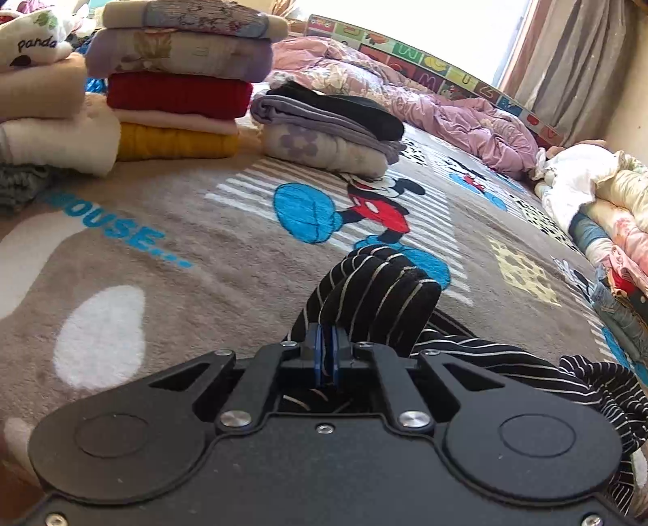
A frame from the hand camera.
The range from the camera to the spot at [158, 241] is 22 centimeters.
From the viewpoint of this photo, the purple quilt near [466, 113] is 136 centimeters away.
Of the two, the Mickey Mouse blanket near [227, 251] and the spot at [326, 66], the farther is the spot at [326, 66].
